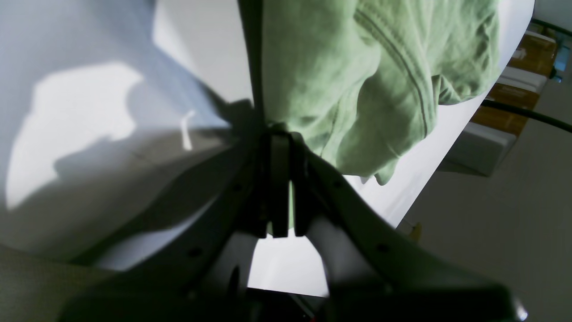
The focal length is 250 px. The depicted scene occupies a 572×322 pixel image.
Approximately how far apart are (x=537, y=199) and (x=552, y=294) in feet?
1.864

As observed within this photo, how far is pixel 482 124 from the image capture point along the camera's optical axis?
1.668 m

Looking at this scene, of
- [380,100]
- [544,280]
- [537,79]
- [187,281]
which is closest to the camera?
[187,281]

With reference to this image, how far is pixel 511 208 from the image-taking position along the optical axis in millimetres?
1542

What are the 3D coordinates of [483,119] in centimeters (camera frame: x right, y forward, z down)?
(134.9, 166.5, -28.5)

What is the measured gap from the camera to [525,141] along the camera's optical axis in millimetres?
1732

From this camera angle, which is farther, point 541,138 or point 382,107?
point 541,138

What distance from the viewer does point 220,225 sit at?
0.067 metres

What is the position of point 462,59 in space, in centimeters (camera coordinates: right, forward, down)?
(15.6, 21.7, -9.1)

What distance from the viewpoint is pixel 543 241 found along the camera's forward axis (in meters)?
1.397

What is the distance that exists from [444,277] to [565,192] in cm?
224.8

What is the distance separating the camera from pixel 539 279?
1301 mm

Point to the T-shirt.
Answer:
(358, 67)

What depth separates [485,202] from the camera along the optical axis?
63.09 inches

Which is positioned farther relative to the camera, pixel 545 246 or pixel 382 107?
pixel 545 246

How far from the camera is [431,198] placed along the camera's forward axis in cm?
172.2

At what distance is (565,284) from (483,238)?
0.401 meters

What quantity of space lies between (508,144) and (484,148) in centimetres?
12.6
